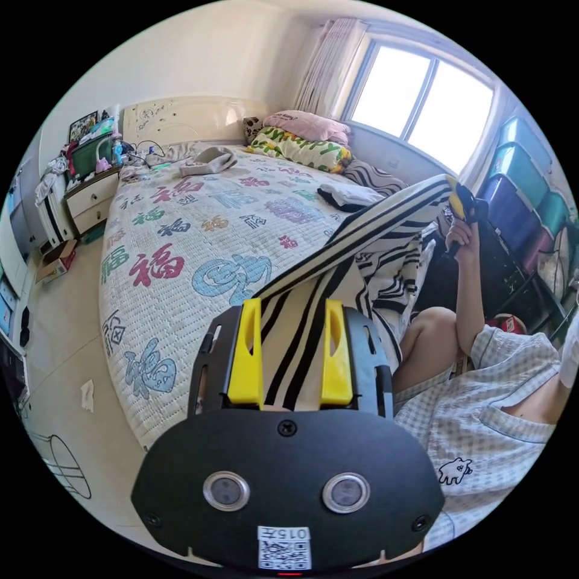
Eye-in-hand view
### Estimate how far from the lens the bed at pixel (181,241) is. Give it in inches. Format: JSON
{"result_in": 13.3}

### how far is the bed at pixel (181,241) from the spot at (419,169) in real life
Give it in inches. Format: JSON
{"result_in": 75.5}

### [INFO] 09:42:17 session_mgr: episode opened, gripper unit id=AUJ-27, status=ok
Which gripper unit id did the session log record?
The log recorded gripper unit id AUJ-27.

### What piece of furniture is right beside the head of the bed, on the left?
A nightstand with drawers

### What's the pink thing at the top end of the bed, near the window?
A pillow

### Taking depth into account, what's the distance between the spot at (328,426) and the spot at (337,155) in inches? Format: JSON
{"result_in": 64.4}

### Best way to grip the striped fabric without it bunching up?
Pinch an edge, lift slowly

